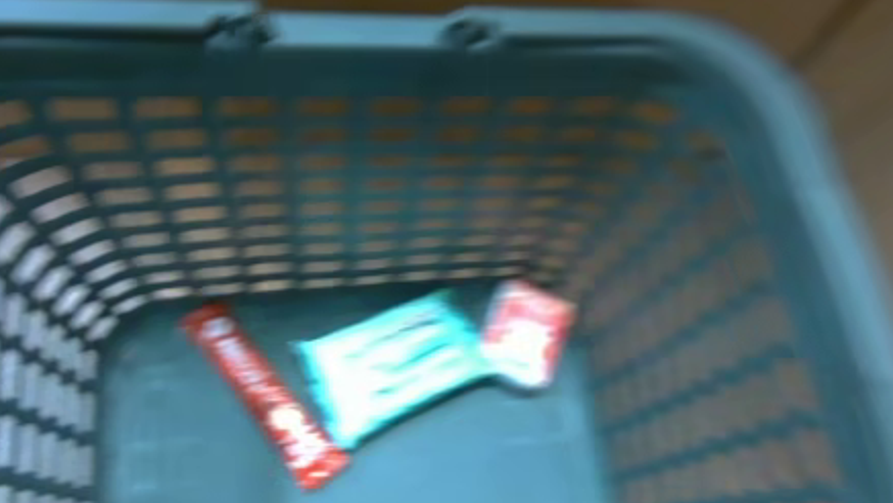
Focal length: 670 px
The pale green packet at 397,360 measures 2.9 inches across.
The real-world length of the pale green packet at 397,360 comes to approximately 5.0 inches.
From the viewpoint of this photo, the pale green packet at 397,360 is 19.0 inches away.
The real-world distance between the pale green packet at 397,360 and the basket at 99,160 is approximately 9.0 inches.
